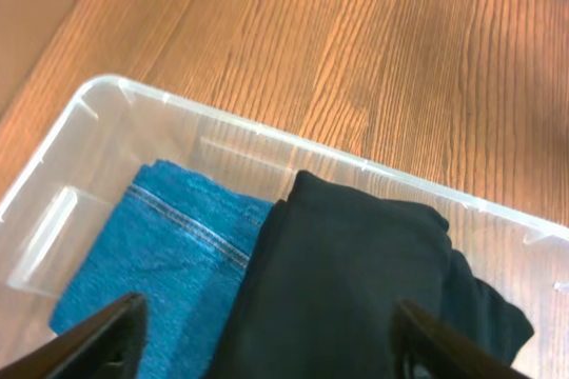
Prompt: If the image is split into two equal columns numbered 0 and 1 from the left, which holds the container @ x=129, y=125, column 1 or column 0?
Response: column 0

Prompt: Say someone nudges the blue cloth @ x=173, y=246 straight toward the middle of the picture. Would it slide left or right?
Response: right

